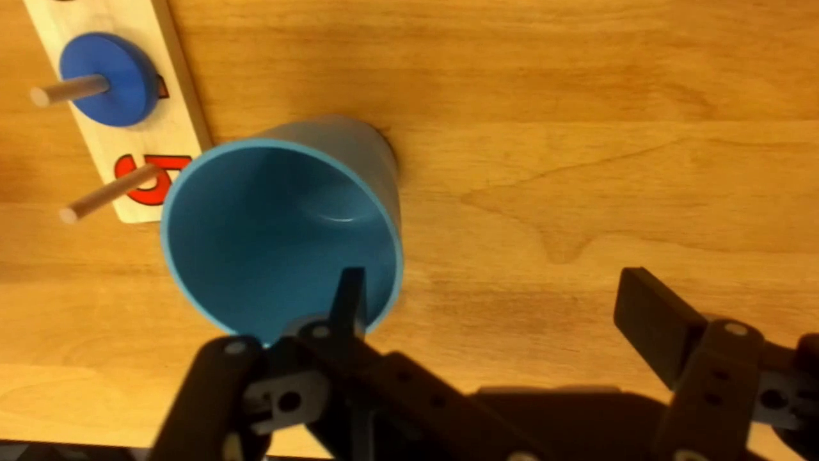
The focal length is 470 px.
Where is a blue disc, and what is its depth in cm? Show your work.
Position in the image: (125, 79)
Endpoints: (82, 112), (134, 45)
Size in pixels = √((134 − 82)² + (112 − 45)²) = 85 px
Real size ≈ 3.8 cm
Distance = focal length × real size ÷ size in pixels = 470 × 3.8 ÷ 85 = 21.0 cm
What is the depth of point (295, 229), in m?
0.220
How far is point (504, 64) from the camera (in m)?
0.201
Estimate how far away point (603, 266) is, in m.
0.239
